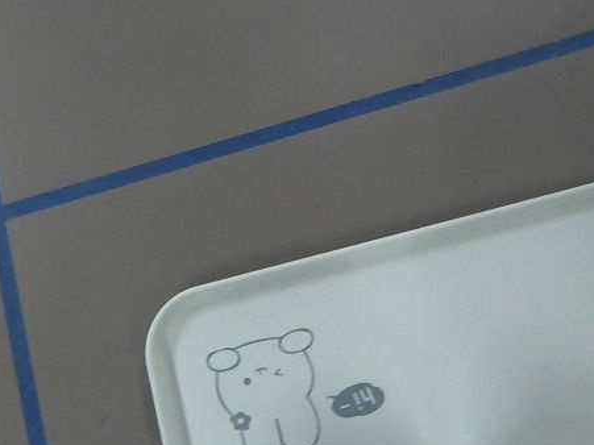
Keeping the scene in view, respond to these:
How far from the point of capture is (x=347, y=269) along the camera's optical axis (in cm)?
34.7

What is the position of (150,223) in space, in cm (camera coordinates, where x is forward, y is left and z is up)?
(36.0, 8.6, 0.0)

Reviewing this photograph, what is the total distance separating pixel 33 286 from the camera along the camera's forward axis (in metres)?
0.357

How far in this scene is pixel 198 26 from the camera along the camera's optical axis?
0.382 metres

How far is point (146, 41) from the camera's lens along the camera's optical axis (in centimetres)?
38.2

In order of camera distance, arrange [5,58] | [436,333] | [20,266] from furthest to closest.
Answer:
1. [5,58]
2. [20,266]
3. [436,333]

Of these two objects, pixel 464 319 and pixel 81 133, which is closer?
pixel 464 319

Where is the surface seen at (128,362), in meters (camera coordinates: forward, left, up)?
(0.346, 0.094, -0.078)

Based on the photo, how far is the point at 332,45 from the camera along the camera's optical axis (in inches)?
14.73

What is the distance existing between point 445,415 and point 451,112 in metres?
0.170

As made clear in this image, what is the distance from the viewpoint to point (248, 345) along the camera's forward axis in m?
0.342

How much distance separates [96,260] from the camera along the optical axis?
1.174 ft

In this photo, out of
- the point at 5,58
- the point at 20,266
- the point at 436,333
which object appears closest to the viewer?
the point at 436,333

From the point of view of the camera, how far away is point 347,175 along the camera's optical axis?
358 millimetres

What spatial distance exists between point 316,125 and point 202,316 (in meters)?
0.130

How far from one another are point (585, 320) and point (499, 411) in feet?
0.221

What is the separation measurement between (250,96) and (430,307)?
16.3cm

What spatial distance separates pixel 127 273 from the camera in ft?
1.166

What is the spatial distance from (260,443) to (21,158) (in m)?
0.219

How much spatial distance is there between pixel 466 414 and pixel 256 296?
0.128 m

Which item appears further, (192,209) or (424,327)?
(192,209)

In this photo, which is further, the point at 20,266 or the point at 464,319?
the point at 20,266

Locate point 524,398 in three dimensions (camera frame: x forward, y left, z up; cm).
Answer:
(32.8, -12.0, -9.2)
